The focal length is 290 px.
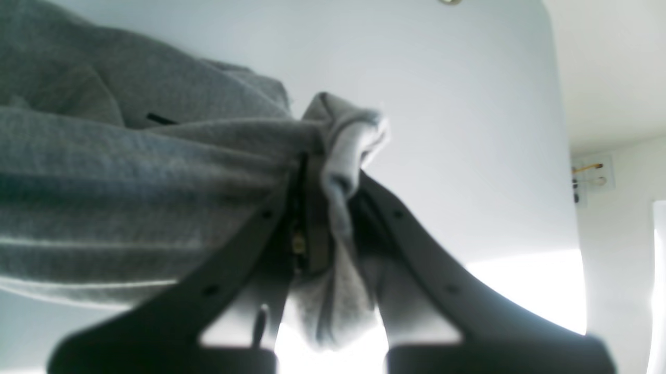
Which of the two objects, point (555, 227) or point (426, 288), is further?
point (555, 227)

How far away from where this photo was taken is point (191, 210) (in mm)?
124

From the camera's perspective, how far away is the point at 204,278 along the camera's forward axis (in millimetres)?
61

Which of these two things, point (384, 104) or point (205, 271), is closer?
point (205, 271)

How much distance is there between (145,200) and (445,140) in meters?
0.375

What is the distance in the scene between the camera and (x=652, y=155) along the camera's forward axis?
1.014 m

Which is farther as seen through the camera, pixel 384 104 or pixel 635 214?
pixel 635 214

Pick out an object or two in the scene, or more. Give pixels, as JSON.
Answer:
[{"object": "T-shirt", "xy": [130, 181]}]

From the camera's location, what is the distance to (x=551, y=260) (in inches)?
16.73

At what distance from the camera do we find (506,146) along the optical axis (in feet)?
1.434

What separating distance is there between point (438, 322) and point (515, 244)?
43.2 cm

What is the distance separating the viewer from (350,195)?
9.6 centimetres

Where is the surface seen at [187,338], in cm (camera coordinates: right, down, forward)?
(-2.4, 2.5, 4.7)

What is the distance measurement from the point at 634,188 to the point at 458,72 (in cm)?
114.6

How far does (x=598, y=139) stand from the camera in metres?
1.054

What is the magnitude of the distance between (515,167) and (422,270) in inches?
17.96

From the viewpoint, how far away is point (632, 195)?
1.058 metres

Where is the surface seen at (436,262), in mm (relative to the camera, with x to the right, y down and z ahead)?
(24, 17, 65)
